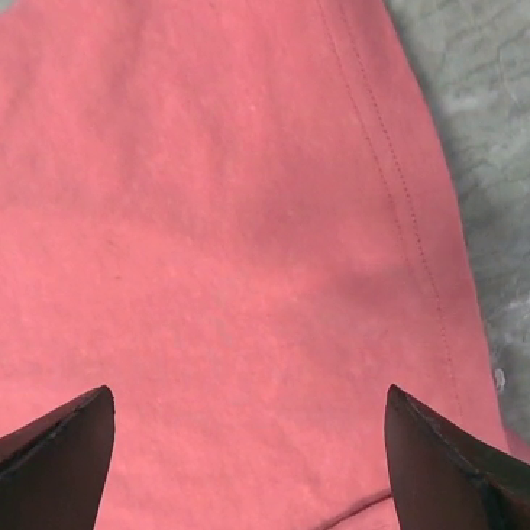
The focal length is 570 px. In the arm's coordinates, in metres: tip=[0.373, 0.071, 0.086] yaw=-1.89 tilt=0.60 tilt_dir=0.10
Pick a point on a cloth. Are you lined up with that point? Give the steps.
Cloth: pixel (175, 199)
Where the gripper would land, going straight down: (307, 320)
Error right in the picture ~ -0.051 m
Error up in the picture ~ 0.044 m
Picture right, in the arm's axes = (cos(yaw), sin(yaw)) = (cos(-1.89), sin(-1.89)) = (-0.314, -0.949)
Picture up, in the arm's axes = (-sin(yaw), cos(yaw)) = (0.949, -0.314)
Move = error right * picture right + error up * picture up = -0.051 * (-0.314, -0.949) + 0.044 * (0.949, -0.314) = (0.058, 0.035) m
New position = tip + move = (0.373, 0.071) + (0.058, 0.035) = (0.431, 0.106) m
Length of the move = sqrt(0.058**2 + 0.035**2) = 0.068 m
Lined up (within 0.02 m)? 0.068 >= 0.02, so no
